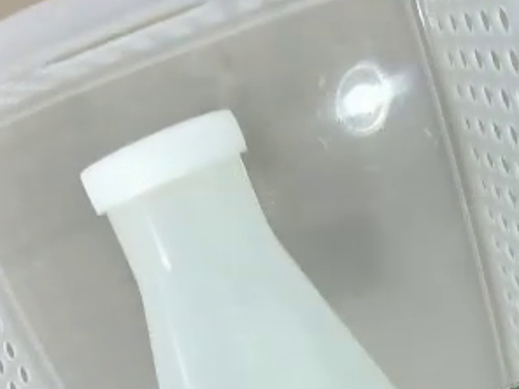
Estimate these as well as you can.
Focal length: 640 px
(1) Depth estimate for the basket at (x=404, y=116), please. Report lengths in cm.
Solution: 22.8 centimeters
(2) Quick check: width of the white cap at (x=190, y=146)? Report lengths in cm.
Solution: 1.4 centimeters
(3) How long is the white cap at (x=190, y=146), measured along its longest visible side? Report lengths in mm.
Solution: 49 millimeters
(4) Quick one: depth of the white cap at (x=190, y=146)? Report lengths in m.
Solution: 0.175 meters
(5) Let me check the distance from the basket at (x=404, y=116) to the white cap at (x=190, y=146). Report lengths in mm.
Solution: 89 millimeters
